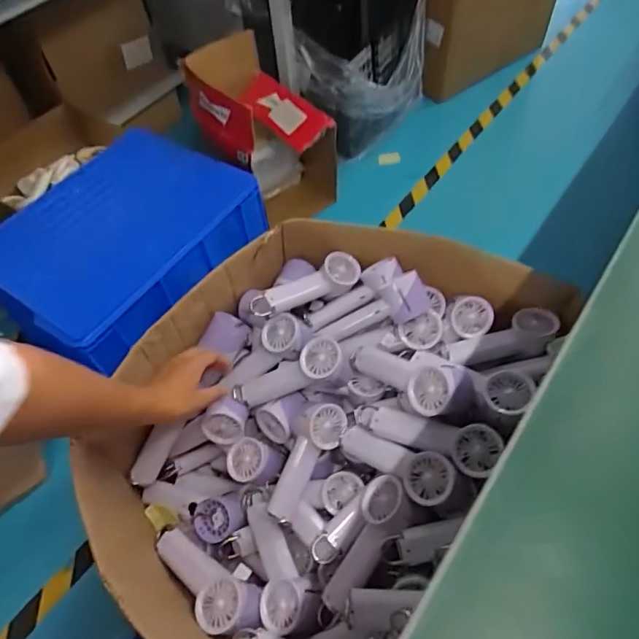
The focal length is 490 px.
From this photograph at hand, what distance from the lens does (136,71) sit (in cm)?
147.5

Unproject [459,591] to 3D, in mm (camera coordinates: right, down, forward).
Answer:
(281, 548, 980)

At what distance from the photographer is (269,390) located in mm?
742

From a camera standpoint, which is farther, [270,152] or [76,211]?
[270,152]

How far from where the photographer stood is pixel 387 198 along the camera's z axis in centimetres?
161.4

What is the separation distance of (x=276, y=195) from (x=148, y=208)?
1.536ft

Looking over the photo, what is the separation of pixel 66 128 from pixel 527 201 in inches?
57.87

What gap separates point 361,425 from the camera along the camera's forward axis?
68.4cm

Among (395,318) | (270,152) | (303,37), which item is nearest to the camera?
(395,318)

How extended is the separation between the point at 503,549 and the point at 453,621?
17.4 centimetres

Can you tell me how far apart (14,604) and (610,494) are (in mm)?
1118

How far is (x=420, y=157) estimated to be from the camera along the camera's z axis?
156.5cm

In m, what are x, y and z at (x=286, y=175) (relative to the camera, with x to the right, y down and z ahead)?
(-0.094, -0.407, 1.374)

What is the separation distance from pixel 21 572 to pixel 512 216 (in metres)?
1.731

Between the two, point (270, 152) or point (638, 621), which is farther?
point (270, 152)

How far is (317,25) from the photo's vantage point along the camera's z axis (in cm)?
113.0

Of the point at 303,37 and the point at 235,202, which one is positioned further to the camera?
the point at 303,37

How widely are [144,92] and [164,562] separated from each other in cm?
140.7

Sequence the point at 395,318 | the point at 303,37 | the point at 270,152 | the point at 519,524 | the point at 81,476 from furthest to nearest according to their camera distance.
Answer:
the point at 270,152 > the point at 303,37 > the point at 519,524 > the point at 395,318 > the point at 81,476

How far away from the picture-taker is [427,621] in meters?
0.937

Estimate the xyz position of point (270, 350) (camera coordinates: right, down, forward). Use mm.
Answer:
(-75, 47, 745)

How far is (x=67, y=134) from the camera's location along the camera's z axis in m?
1.299

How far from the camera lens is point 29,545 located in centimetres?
90.5
